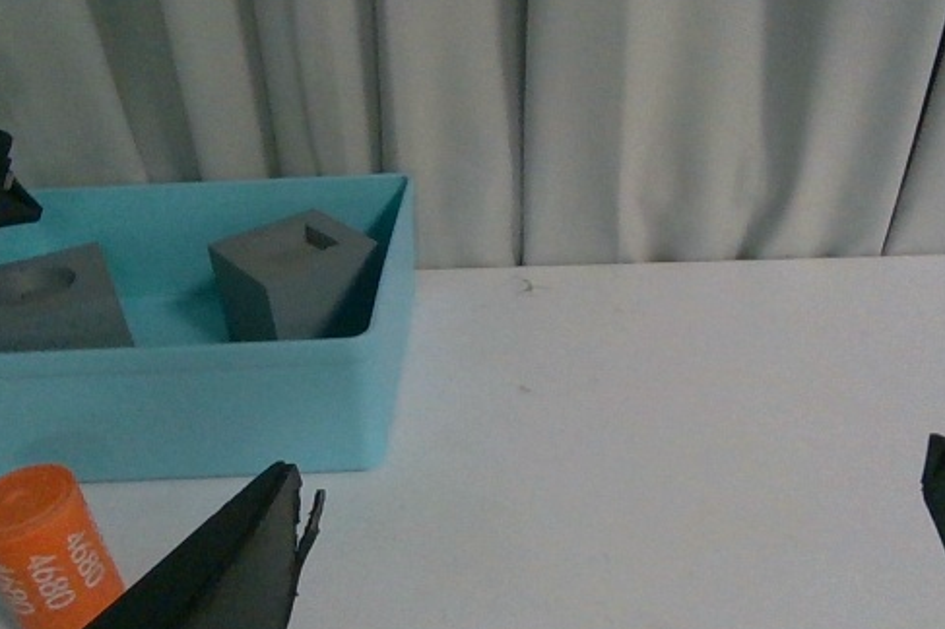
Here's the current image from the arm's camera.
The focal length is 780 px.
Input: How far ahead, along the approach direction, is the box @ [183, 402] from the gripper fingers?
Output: Around 10.9 in forward.
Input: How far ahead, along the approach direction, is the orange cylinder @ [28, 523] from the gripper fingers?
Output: Around 6.9 in forward.
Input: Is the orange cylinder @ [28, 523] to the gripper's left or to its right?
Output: left
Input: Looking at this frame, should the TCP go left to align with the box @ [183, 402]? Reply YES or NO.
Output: YES
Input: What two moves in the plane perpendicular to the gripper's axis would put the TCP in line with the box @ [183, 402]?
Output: The gripper should go 8.0 in left and 8.2 in down.
